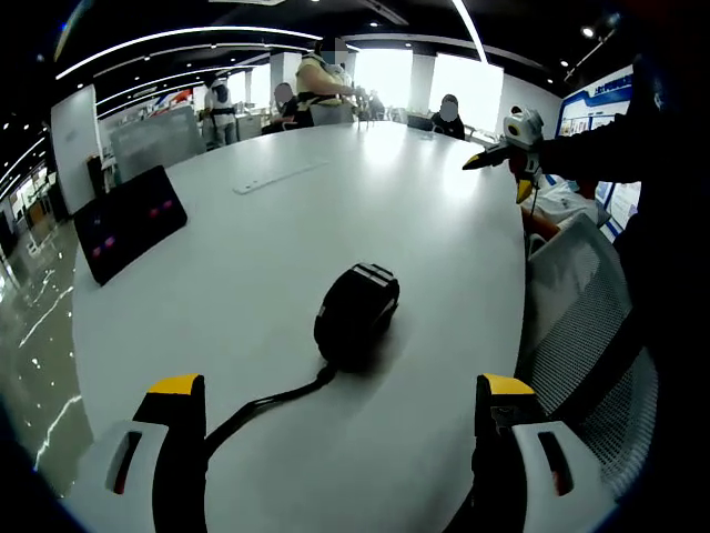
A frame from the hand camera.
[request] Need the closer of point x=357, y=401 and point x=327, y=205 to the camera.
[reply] When point x=357, y=401 and point x=327, y=205 are compared by distance to the camera, the closer is point x=357, y=401.
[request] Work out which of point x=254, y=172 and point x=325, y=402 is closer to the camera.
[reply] Checking point x=254, y=172 against point x=325, y=402, the one with less depth is point x=325, y=402.
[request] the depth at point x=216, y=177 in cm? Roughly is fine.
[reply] From where the picture was taken, point x=216, y=177 is about 58 cm away.
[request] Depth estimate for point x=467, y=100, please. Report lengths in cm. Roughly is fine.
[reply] The camera sees point x=467, y=100 at a depth of 353 cm.
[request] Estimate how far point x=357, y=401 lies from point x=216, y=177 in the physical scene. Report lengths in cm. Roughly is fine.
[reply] Between point x=216, y=177 and point x=357, y=401, the distance is 69 cm.
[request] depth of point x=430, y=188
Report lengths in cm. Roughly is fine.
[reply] Relative to the camera, point x=430, y=188 sits at a depth of 58 cm.
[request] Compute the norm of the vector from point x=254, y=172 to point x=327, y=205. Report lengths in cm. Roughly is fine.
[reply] The distance of point x=254, y=172 from point x=327, y=205 is about 31 cm.
